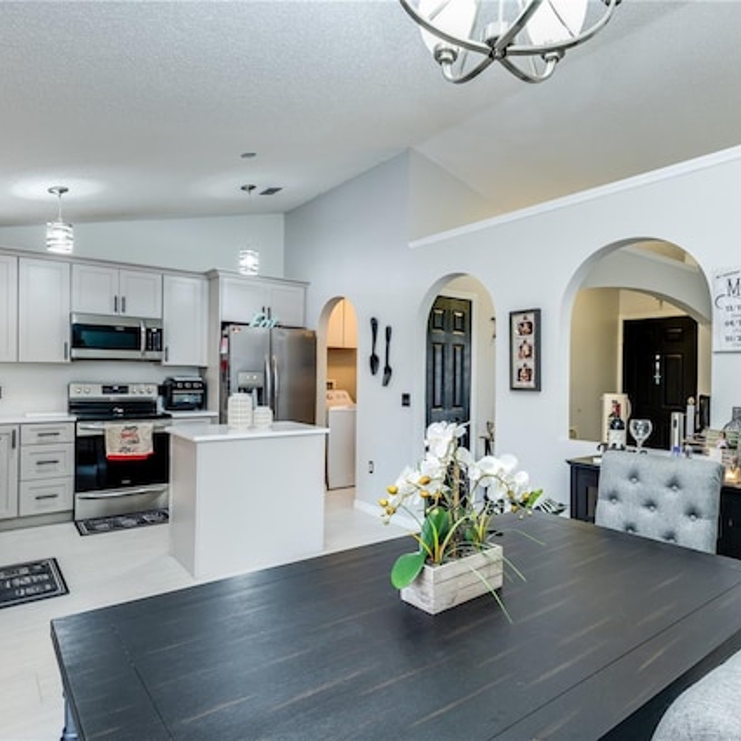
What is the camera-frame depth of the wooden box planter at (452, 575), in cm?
138.5
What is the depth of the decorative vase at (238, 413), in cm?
398.8
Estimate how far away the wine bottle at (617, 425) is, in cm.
328.3
